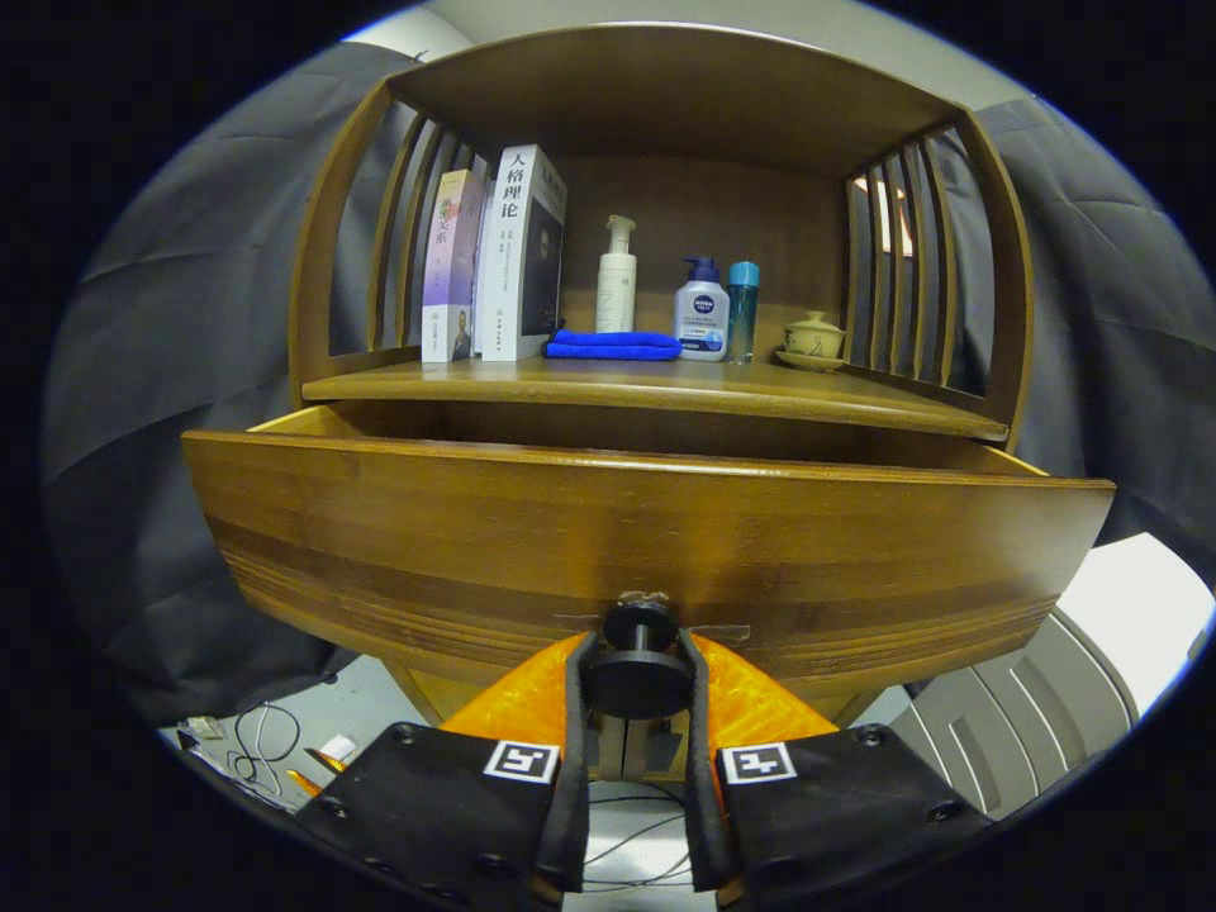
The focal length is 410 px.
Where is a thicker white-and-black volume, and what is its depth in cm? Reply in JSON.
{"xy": [521, 253], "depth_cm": 32.4}
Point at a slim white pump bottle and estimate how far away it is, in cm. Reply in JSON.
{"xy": [616, 276], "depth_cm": 42.2}
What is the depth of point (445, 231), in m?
0.30
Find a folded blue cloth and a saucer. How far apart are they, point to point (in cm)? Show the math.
Folded blue cloth: at (613, 345), depth ≈ 39.6 cm
Saucer: at (811, 362), depth ≈ 45.7 cm
Offset in the image plane ≈ 23.3 cm
Depth offset = 45.7 − 39.6 = 6.1 cm
Straight-line distance = √(offset in the image plane² + depth offset²) = √(23.3² + 6.1²) = 24.1 cm
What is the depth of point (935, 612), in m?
0.15
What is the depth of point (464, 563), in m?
0.14
